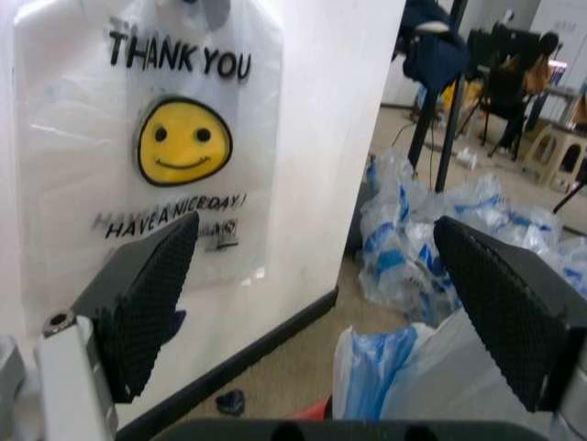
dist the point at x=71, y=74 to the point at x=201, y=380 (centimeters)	45.5
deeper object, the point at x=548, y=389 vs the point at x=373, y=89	point at x=373, y=89
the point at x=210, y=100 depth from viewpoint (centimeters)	38.4
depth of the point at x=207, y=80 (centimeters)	37.5
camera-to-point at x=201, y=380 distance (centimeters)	58.1
